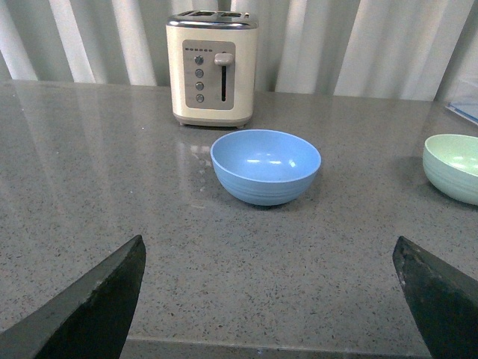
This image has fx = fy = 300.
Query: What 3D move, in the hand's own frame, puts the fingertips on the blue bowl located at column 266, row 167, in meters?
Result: Move 0.031 m to the right, 0.124 m down and 0.303 m forward.
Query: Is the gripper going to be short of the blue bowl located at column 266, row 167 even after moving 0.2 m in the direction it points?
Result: Yep.
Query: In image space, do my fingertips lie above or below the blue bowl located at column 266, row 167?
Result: The fingertips appear below the blue bowl located at column 266, row 167 in the 2D image.
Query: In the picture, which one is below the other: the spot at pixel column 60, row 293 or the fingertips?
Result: In the picture, the spot at pixel column 60, row 293 is below the fingertips.
